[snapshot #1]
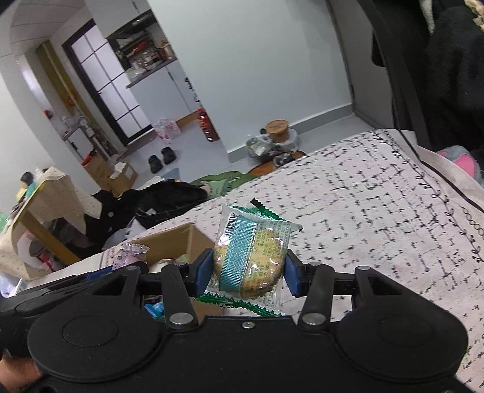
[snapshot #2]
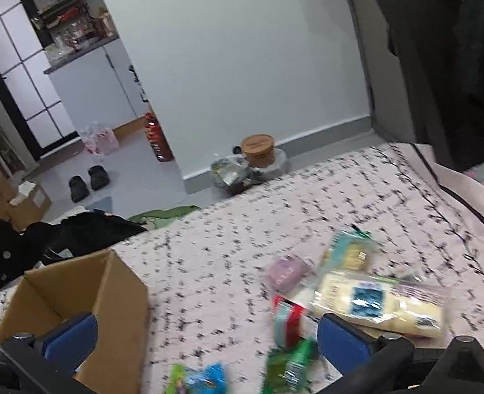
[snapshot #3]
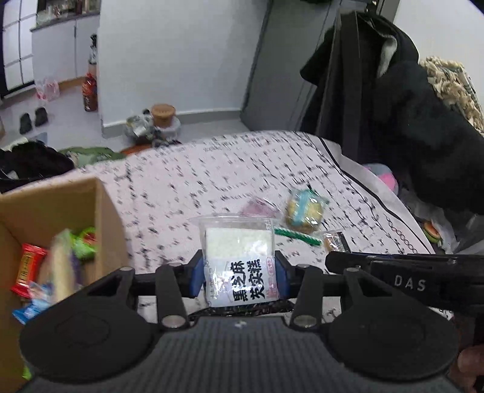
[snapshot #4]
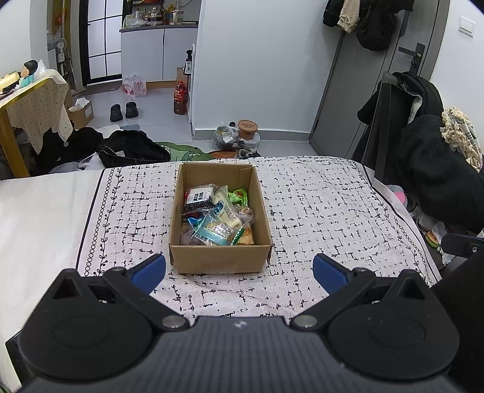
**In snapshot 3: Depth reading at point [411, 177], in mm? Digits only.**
366

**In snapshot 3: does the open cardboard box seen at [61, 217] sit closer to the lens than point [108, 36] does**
Yep.

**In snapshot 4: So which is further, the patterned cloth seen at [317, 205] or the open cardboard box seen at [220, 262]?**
patterned cloth

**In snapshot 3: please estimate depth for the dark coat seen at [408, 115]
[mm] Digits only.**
306

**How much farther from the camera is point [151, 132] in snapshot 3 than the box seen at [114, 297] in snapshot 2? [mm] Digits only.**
744

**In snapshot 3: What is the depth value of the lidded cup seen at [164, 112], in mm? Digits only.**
1082

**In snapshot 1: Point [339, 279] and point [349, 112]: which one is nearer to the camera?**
point [339, 279]

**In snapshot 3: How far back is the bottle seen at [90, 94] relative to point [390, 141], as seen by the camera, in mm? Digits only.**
793

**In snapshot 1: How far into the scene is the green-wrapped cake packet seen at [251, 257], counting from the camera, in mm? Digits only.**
125

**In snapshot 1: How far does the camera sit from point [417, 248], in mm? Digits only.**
232

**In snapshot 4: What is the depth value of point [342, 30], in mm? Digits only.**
1078

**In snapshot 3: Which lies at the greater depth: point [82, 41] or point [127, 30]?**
point [82, 41]

